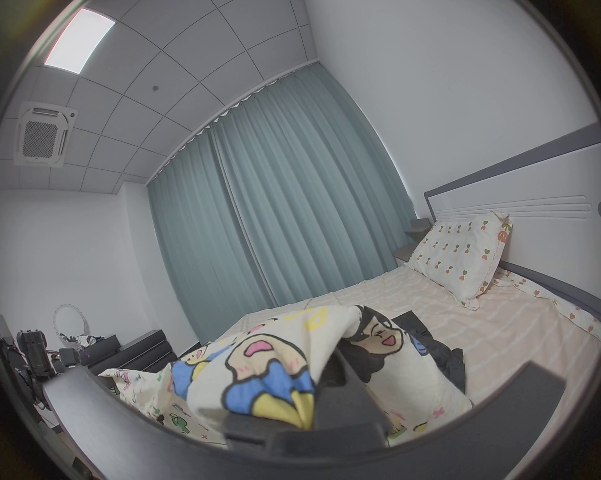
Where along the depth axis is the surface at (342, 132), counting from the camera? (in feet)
4.7
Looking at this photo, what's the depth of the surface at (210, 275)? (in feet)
6.2
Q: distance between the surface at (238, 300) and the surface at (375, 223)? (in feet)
5.8
